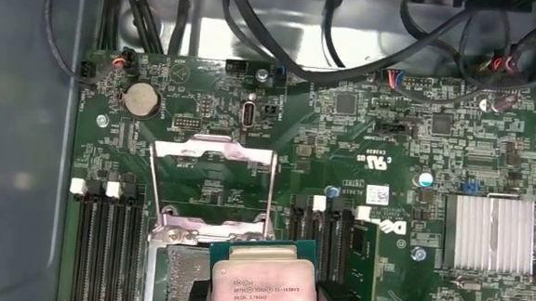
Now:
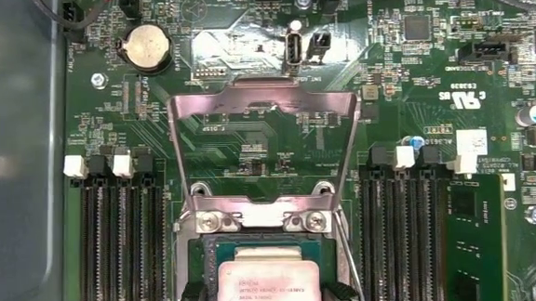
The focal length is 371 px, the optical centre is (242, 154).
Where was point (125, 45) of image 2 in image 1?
[124, 97]
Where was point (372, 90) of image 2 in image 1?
[306, 148]
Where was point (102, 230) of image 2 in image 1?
[94, 234]
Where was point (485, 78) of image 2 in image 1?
[392, 147]
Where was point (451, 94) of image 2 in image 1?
[366, 157]
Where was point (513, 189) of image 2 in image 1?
[404, 233]
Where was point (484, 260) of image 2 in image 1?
[364, 284]
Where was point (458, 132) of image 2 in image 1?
[368, 186]
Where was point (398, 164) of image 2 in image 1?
[314, 208]
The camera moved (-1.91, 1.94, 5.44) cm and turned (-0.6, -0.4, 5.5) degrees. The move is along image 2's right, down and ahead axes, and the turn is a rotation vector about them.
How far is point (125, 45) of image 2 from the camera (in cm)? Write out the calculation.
In image 1: (124, 97)
Lens distortion: small
With the camera's turn undone = (124, 97) rotated by (0.6, 0.4, -5.5) degrees = (122, 105)
Shift in y = 105 − 45 = 60 px
Pixels from centre = 105 − 154 = -49 px
Depth = (focal length × move down − pixels from centre × move ahead) / shift = (371 × 1.94 − (-49) × 5.44) / 60 = (719.74 − (-266.56)) / 60 = 986.3 / 60 = 16.4 cm
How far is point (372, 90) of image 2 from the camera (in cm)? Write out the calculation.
In image 1: (306, 148)
Lens distortion: small
With the camera's turn undone = (306, 148) rotated by (0.6, 0.4, -5.5) degrees = (308, 138)
Shift in x = 308 − 372 = -64 px
Pixels from centre = 308 − 242 = 66 px
Depth = (focal length × move right − pixels from centre × move ahead) / shift = (371 × (-1.91) − 66 × 5.44) / (-64) = (-708.61 − 359.04) / (-64) = -1067.65 / (-64) = 16.7 cm
